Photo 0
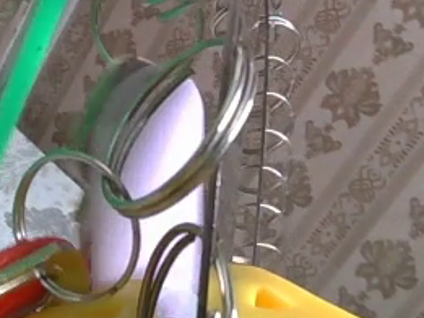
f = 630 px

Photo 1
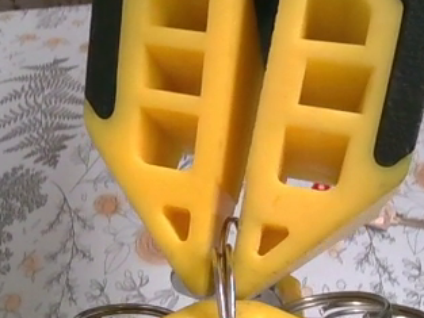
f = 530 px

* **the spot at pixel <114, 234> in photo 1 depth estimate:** 37 centimetres
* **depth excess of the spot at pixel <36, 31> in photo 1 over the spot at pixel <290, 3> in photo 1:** 50 centimetres
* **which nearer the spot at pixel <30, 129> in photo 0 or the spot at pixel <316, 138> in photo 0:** The spot at pixel <316, 138> in photo 0
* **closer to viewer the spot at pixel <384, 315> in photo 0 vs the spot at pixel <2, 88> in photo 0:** The spot at pixel <384, 315> in photo 0
